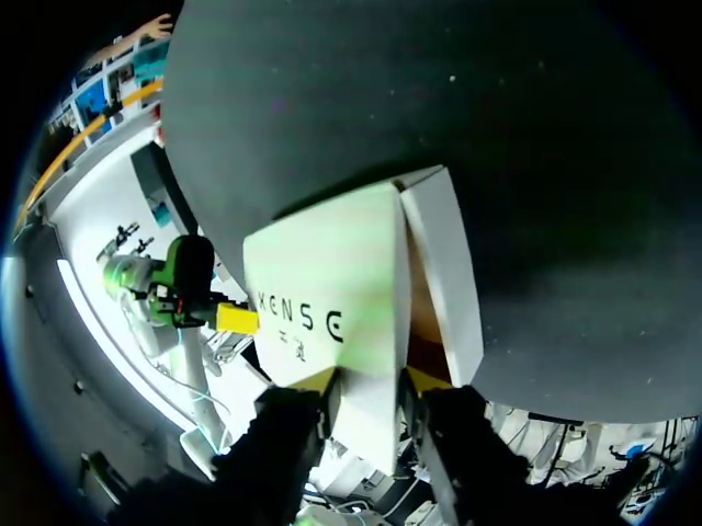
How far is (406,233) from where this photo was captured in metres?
0.081

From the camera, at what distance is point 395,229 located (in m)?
0.077

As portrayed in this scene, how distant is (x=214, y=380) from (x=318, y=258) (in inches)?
138.01

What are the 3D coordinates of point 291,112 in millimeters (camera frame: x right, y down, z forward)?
(-52, -114, 118)

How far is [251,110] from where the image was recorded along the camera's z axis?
134 millimetres

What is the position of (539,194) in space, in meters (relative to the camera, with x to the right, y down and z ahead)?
(0.073, -0.037, 0.072)

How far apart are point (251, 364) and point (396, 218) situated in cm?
198.3

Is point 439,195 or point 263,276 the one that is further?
point 263,276

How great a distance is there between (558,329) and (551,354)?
0.089 feet

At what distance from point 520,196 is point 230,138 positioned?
0.260 metres

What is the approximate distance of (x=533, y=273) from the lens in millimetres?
96

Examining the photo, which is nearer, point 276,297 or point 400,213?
point 400,213

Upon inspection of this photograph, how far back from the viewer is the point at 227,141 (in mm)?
185

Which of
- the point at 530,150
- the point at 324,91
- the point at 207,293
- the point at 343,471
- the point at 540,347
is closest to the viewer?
the point at 530,150

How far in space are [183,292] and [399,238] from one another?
9.93 inches

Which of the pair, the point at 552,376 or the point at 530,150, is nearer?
the point at 530,150

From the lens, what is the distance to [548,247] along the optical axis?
8.2 cm

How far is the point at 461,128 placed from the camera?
0.076 meters

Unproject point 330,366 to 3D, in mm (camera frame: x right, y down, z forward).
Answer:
(-20, 47, 119)

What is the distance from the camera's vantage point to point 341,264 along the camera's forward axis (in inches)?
3.80

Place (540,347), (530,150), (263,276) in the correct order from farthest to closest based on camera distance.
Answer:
(263,276) > (540,347) > (530,150)

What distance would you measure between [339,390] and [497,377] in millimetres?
145

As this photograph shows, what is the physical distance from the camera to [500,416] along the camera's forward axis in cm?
76.2
